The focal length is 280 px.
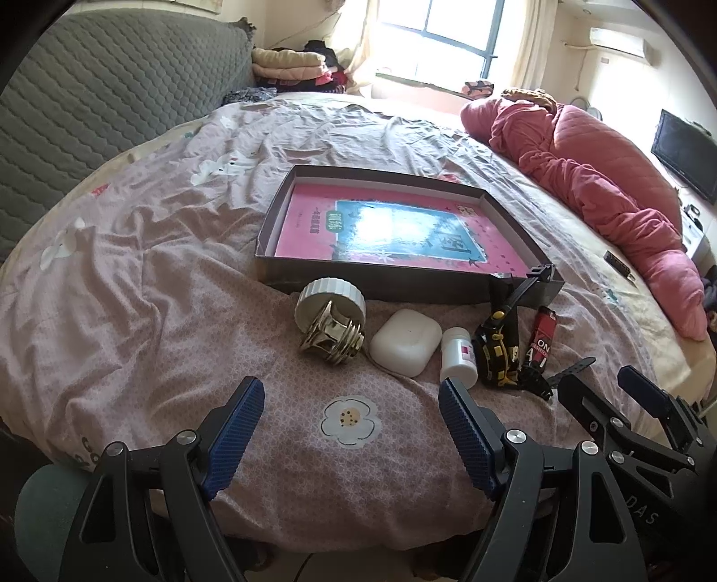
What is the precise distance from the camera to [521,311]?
0.243 meters

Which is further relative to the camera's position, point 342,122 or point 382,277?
point 342,122

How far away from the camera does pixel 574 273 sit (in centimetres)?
31.8

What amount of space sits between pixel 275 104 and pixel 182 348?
103.1 centimetres

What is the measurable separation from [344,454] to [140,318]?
191 mm

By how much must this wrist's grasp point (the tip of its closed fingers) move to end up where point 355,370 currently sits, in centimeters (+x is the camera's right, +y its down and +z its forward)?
(0.1, 0.9, 5.3)

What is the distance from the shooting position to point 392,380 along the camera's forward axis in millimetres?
181

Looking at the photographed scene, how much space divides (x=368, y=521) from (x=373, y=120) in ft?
3.087

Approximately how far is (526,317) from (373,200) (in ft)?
0.786

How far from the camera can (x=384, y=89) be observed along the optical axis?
84.80 inches

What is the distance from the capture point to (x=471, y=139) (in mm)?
765

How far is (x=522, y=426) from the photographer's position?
0.518 feet

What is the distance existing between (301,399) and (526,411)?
16.3 cm

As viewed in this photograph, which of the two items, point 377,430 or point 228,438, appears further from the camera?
point 377,430

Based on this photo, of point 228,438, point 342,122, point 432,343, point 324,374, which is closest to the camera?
point 228,438

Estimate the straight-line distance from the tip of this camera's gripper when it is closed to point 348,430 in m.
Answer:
0.045

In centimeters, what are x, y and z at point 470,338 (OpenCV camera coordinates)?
(9.2, 2.5, 20.4)

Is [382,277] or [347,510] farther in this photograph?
[382,277]

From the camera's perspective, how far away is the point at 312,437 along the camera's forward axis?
14.7cm

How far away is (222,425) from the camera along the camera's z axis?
3.01 inches

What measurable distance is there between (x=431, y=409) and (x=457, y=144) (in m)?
0.835

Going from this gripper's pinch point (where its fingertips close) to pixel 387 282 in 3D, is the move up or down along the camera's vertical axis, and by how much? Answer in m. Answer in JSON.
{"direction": "up", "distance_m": 0.054}

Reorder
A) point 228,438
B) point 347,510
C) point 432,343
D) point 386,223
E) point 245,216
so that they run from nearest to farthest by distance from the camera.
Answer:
point 228,438
point 347,510
point 432,343
point 245,216
point 386,223

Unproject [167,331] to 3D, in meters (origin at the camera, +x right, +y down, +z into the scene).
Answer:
(-0.140, 0.018, 0.173)

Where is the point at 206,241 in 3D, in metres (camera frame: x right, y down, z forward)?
(-0.160, -0.071, 0.264)

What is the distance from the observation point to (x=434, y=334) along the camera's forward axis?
20.6 cm

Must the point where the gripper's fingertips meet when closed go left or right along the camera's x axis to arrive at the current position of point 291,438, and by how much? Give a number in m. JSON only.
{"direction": "left", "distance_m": 0.036}
